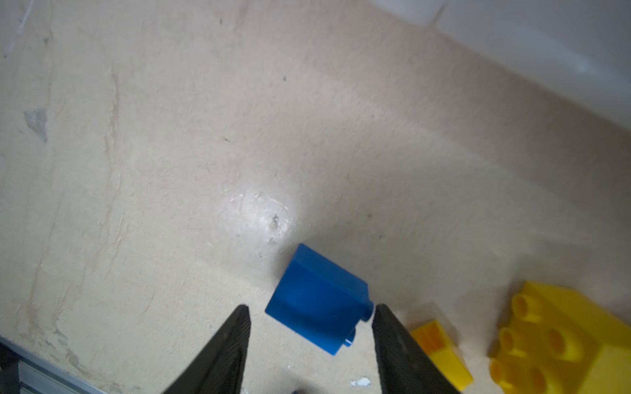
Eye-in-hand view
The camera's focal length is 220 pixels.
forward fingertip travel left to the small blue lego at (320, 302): 7mm
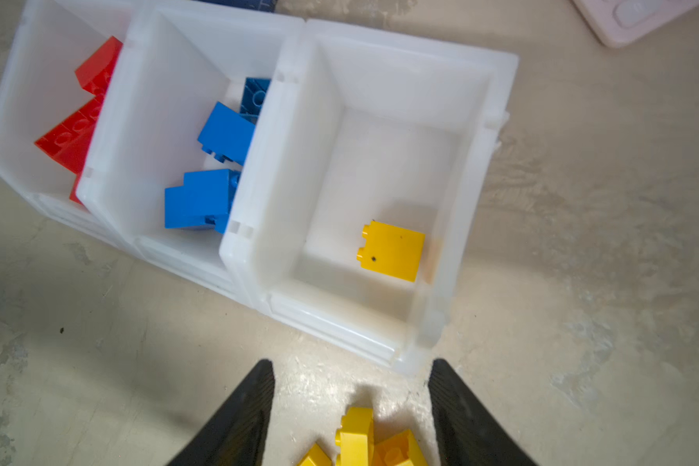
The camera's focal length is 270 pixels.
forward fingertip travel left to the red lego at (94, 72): 203mm
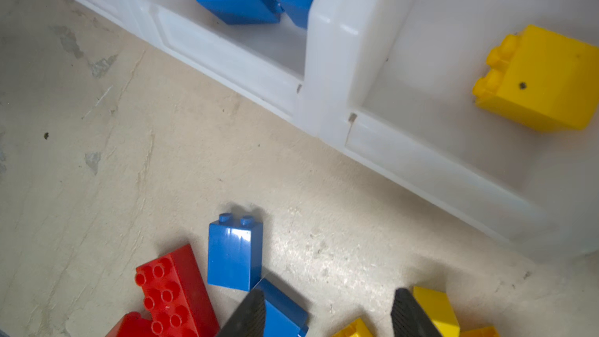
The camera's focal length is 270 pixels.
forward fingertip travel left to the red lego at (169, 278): 66mm
